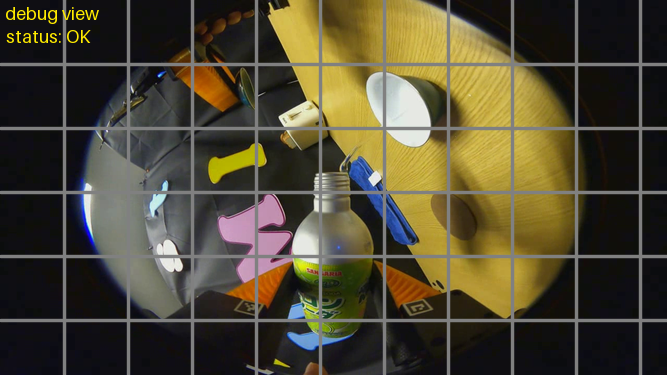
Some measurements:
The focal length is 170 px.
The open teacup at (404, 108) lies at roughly 4.2 inches from the camera.
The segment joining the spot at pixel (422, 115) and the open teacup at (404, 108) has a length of 0.8 inches.
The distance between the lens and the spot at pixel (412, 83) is 3.1 inches.
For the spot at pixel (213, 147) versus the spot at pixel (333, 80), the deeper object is the spot at pixel (213, 147).
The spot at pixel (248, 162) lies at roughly 29.1 inches from the camera.
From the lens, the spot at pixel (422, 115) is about 3.6 inches away.
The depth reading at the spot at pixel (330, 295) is 3.7 inches.
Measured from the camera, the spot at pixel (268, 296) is 2.9 inches away.
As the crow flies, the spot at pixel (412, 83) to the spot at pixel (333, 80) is 12.3 inches.
